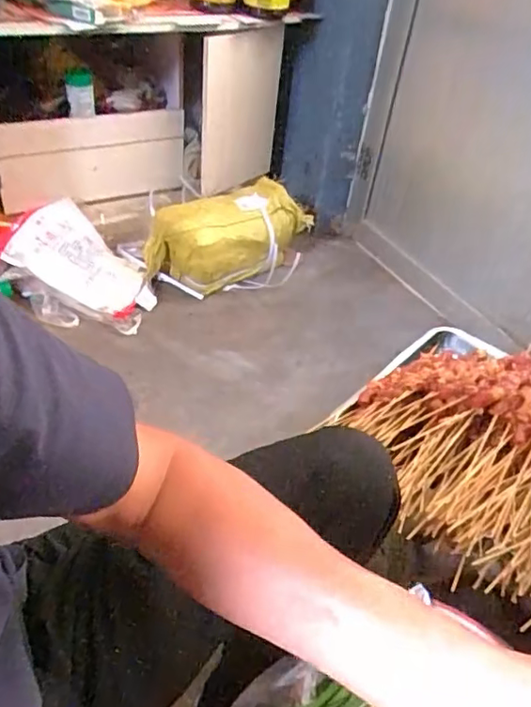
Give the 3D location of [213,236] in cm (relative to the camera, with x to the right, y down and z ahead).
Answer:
(-11.9, -26.9, 129.4)

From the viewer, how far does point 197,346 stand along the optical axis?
1.250 m

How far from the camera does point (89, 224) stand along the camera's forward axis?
4.419 ft

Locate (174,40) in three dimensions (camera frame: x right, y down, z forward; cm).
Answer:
(-20.4, -70.0, 127.7)

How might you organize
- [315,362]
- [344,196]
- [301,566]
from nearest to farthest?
[301,566] < [315,362] < [344,196]

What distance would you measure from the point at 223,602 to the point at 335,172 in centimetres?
145.9

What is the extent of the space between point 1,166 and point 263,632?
1294mm

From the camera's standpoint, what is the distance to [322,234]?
62.55 inches

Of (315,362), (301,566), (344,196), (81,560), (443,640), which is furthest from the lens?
(344,196)

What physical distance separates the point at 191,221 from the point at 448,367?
775mm

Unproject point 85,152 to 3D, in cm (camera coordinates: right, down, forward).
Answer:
(-42.1, -47.1, 132.5)

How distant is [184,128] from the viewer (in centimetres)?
133.3

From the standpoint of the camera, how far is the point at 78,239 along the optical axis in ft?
4.362

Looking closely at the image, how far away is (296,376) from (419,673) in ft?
3.112

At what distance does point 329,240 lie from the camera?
1.581 m

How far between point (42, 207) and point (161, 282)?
1.046 ft

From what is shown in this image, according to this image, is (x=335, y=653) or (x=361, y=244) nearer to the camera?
(x=335, y=653)

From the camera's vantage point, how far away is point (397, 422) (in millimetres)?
698

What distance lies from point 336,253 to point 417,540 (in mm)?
1065

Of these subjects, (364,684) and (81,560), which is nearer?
(364,684)

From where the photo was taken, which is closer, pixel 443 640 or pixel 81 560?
pixel 443 640

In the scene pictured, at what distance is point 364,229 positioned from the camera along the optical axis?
152.8cm

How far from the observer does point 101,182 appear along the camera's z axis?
1372 millimetres
